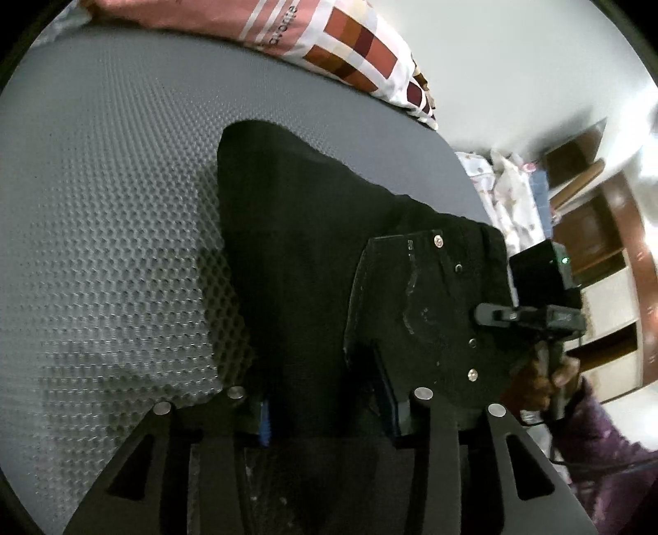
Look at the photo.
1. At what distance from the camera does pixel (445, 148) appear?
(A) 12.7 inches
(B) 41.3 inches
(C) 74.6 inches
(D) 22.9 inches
(D) 22.9 inches
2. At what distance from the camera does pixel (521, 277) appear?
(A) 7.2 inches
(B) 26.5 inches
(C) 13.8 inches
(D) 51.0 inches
(A) 7.2 inches
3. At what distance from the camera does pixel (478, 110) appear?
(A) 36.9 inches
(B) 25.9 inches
(B) 25.9 inches
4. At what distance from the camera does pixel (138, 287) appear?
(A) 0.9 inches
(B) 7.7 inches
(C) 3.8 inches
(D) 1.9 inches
(C) 3.8 inches
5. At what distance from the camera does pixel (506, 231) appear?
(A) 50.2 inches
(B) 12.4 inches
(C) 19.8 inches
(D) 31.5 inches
(D) 31.5 inches
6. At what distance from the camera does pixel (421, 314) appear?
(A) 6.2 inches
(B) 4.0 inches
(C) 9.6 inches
(A) 6.2 inches
